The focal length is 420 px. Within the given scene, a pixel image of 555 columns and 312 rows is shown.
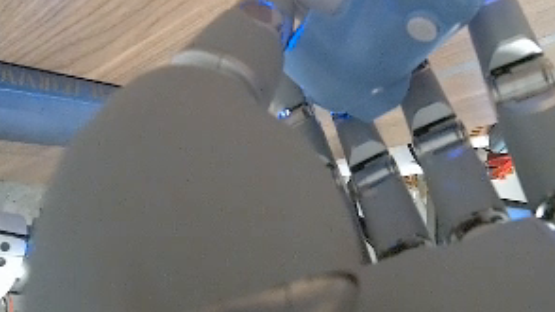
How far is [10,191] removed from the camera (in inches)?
33.49

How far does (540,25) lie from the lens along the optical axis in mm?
333

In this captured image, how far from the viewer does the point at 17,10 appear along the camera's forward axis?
0.985 ft

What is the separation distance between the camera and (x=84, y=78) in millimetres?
409

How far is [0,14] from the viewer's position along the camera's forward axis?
0.305 m

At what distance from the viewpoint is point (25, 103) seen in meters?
0.395

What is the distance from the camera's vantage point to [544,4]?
0.304 metres

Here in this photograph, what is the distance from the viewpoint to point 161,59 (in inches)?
14.79

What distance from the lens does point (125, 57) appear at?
1.215 feet
